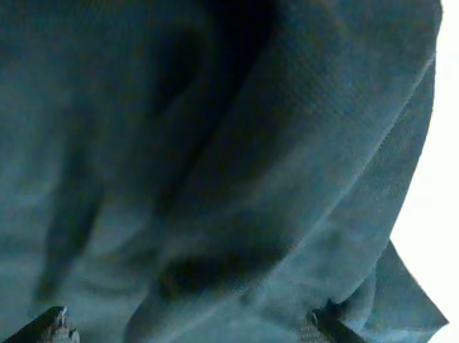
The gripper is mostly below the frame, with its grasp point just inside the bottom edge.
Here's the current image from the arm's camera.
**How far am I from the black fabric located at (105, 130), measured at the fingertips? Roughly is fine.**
about 73 millimeters

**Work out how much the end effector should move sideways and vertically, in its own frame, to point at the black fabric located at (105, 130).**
left by 27 millimeters and up by 28 millimeters

